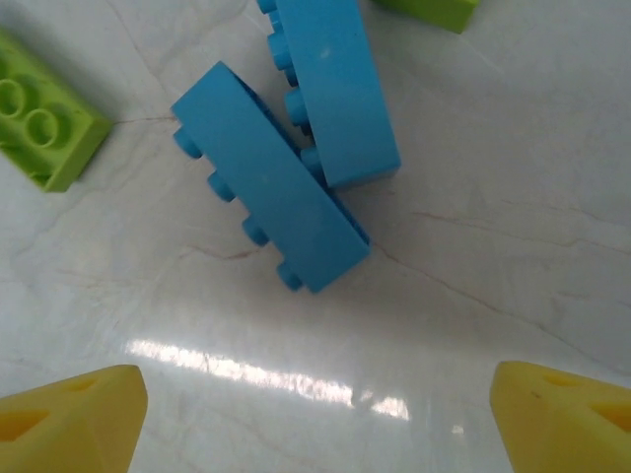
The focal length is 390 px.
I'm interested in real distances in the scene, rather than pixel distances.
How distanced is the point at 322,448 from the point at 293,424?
0.045 ft

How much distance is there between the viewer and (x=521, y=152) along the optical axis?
0.12 m

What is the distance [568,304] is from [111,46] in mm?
177

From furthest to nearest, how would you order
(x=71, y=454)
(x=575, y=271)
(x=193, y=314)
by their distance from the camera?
(x=193, y=314)
(x=575, y=271)
(x=71, y=454)

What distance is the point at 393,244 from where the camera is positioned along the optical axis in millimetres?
127

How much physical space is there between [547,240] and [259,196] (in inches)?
3.54

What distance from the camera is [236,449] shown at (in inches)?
5.66

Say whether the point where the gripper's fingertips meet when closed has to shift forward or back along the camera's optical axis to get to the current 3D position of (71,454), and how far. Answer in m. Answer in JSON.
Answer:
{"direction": "back", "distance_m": 0.025}

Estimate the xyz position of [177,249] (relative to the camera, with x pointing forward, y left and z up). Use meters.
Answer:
(0.140, 0.048, -0.004)

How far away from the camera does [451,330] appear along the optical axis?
127mm

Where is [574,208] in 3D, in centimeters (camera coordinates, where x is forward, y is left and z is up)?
(11.8, -8.1, 0.9)

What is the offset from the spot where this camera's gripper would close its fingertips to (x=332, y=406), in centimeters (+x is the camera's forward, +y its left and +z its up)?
(4.3, -0.6, -2.4)

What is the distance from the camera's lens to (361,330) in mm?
132

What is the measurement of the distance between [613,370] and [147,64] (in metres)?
0.18

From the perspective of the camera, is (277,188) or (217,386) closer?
(277,188)

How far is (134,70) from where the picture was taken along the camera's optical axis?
0.14 m

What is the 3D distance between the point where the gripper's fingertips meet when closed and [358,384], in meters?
0.05

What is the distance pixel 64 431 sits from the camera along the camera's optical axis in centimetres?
6.6

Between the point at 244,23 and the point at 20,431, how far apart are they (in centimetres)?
12.6

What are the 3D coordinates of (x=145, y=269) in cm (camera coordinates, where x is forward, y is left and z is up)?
(14.3, 6.1, -1.2)

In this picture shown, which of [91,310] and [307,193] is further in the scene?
[91,310]

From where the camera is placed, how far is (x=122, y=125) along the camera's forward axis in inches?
5.47

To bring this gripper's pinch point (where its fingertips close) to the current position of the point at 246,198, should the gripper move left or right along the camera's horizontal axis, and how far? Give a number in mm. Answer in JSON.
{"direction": "left", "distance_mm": 18}

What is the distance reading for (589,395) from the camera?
7.1cm

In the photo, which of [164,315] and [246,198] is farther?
[164,315]

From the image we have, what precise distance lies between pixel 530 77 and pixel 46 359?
0.20 m

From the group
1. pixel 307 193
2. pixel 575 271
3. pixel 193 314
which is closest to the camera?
pixel 307 193
